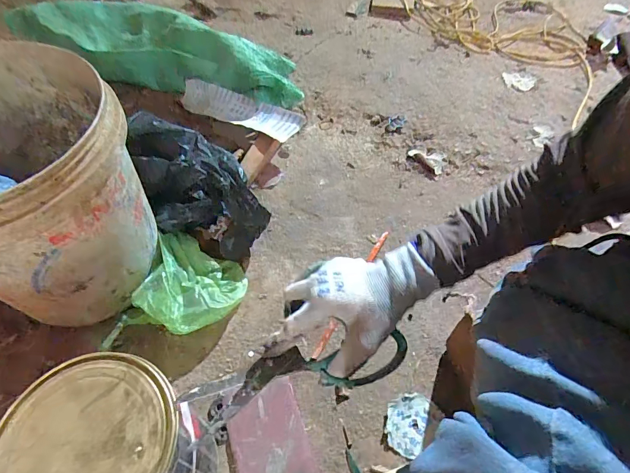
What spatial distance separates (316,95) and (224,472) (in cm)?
90.2

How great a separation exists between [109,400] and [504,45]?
1510 mm

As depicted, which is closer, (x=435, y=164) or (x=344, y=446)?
(x=344, y=446)

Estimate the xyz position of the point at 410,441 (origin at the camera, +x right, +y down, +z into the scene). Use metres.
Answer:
(0.139, 0.296, 0.554)

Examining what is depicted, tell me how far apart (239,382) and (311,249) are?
1.323 feet

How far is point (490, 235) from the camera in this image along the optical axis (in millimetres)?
365

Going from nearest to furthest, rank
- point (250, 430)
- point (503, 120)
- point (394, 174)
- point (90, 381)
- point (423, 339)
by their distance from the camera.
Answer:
point (90, 381) < point (250, 430) < point (423, 339) < point (394, 174) < point (503, 120)

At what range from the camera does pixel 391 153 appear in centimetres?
94.6

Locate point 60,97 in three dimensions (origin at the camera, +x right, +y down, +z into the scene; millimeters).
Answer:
(-389, -212, 586)

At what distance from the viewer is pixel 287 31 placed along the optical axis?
1.302 metres

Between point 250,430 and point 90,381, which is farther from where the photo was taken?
point 250,430

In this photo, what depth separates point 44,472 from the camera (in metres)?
0.345

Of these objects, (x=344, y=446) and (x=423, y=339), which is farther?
(x=423, y=339)

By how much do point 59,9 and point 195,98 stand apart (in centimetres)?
46.8

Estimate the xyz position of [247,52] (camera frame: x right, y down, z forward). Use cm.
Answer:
(-16.9, -46.0, 95.9)

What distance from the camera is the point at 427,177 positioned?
2.954ft

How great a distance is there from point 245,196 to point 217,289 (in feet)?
0.539

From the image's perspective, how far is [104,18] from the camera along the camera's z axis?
1.098 meters

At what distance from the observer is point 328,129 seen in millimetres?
990

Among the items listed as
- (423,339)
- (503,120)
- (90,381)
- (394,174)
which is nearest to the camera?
(90,381)

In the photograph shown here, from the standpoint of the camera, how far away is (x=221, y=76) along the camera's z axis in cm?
96.3

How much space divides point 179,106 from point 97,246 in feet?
2.130

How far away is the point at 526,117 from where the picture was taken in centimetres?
105.2
